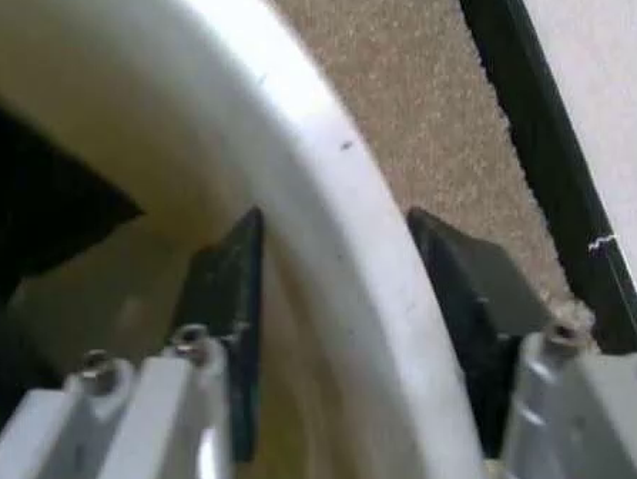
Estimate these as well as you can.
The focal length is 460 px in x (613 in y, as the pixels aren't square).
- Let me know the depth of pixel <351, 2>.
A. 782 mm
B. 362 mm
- B
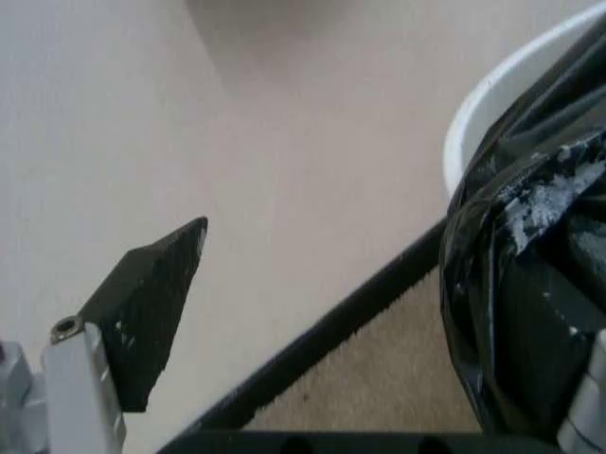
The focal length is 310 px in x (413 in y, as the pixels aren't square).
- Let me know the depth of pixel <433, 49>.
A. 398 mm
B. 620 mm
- A
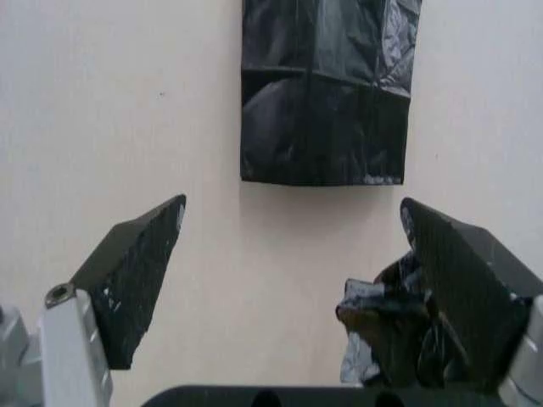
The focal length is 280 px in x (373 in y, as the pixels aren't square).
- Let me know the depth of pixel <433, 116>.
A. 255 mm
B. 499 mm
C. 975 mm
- B
